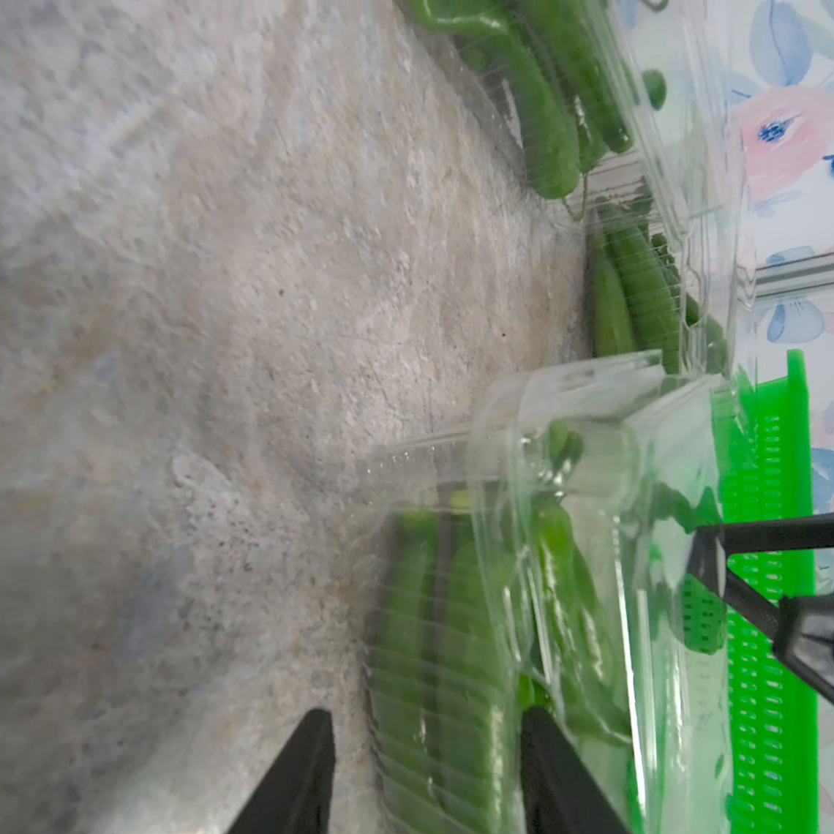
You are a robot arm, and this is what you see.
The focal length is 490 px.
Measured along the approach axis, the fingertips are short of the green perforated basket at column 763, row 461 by 22 centimetres.
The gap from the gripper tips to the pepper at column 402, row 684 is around 3 centimetres.
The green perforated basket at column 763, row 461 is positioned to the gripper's right.
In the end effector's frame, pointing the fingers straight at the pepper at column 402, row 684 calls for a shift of 1 centimetre left and 2 centimetres down.
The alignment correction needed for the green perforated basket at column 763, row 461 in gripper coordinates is 22 centimetres right and 7 centimetres down.
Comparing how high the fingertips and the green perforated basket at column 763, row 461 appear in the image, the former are lower.
